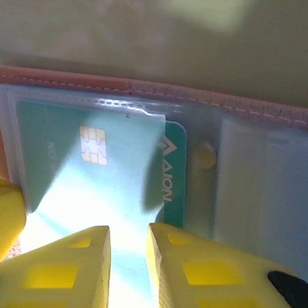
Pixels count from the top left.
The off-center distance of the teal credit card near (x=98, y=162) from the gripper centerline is 0.4 inches left.
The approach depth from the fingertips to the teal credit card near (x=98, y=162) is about 0.5 inches.
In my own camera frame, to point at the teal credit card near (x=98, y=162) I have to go up.
